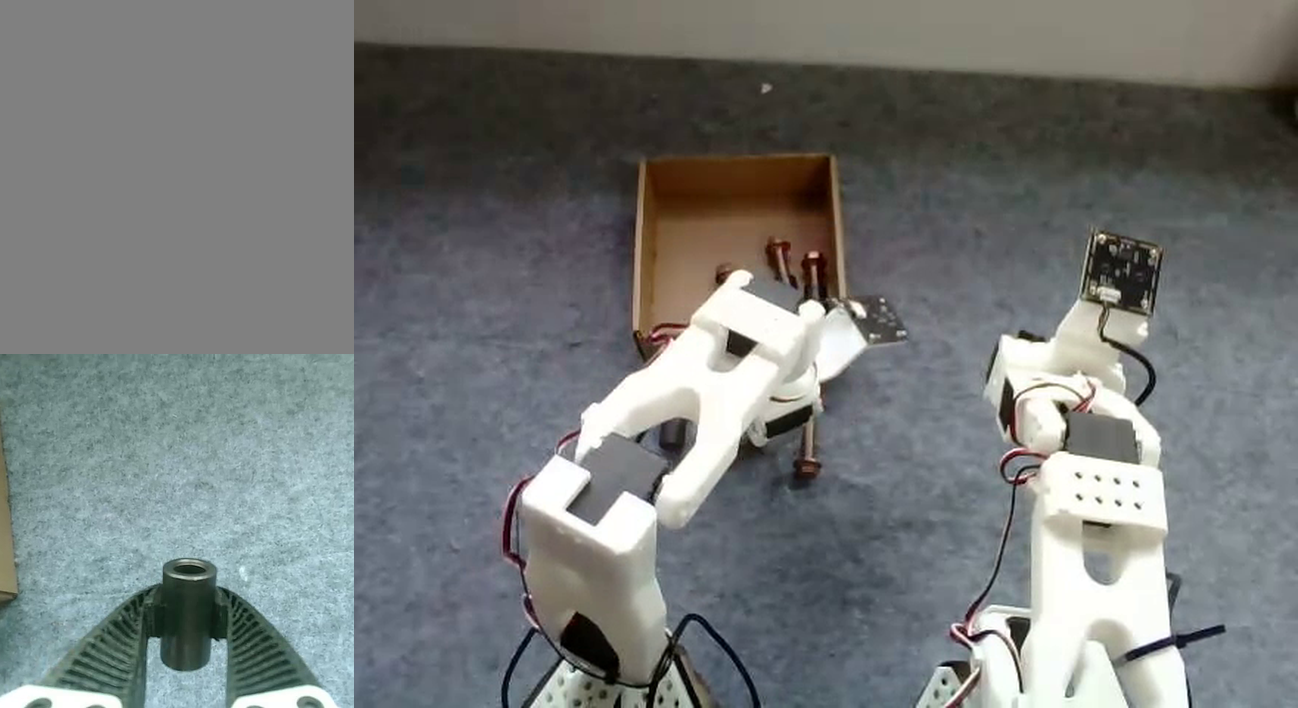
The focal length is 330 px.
(1) Which is more close to camera, the dark sleeve at pixel 187,620 or point 212,381?
Solution: the dark sleeve at pixel 187,620
(2) Report the point-to-point distance between point 36,470 and the dark sleeve at pixel 187,620. Report lengths in inches.
Solution: 7.1 in
(3) How far off is point 36,470 from whoever took this picture (inches)?
Solution: 9.6 in
(4) Depth reading at point 343,478 (inches)?
Solution: 8.0 in
